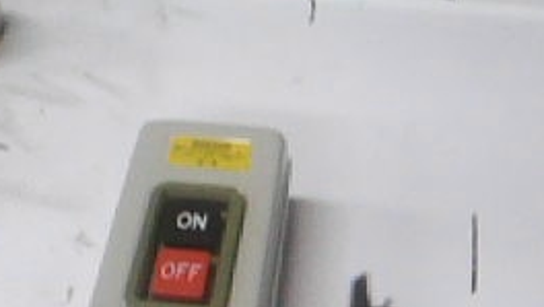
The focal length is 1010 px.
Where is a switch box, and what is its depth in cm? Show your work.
Location: (186, 268)
Endpoints: (101, 263), (276, 281)
Size in the image = √((276 - 101)² + (281 - 263)²) = 176 px
Actual size ≈ 5.9 cm
Distance from the camera = focal length × actual size / size in the image = 1010 × 5.9 / 176 = 33.9 cm
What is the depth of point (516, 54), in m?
0.477
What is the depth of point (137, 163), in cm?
36.4
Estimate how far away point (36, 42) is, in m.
0.475
